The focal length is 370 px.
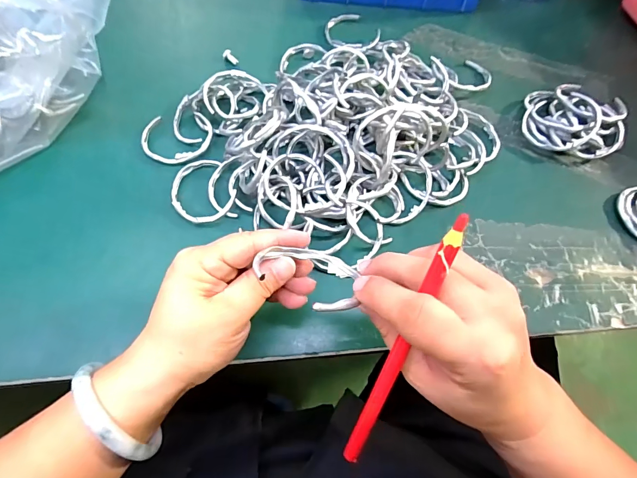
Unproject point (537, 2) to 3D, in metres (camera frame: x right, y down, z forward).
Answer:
(0.275, -0.297, 0.463)

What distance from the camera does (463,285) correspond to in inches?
7.27

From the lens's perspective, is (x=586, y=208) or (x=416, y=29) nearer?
(x=586, y=208)

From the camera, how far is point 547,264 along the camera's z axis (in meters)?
0.319

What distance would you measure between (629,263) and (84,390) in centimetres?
42.4

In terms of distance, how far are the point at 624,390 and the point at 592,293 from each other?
0.910m

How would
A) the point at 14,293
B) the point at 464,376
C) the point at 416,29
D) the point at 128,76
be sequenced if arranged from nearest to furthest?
the point at 464,376
the point at 14,293
the point at 128,76
the point at 416,29

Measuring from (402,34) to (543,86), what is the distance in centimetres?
16.7

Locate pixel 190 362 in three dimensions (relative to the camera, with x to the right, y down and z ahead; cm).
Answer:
(-7.2, 6.9, 20.7)

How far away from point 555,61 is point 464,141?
177 mm

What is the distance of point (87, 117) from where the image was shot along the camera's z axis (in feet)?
1.226

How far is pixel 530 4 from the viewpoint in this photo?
0.462 meters

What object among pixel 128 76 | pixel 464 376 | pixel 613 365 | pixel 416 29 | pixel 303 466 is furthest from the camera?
pixel 613 365

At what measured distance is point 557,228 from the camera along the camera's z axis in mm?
335

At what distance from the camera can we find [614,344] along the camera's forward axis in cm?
98.8

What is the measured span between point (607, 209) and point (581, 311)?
10.9 cm

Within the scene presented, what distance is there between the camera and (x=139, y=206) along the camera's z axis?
0.333 meters

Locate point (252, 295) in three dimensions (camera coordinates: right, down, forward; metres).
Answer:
(-0.040, 0.034, 0.223)

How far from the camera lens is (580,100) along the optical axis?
1.216ft

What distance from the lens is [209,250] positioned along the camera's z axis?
0.721 ft

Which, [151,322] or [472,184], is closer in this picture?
[151,322]

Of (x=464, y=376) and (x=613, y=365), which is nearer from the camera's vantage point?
(x=464, y=376)

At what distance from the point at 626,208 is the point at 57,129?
545mm
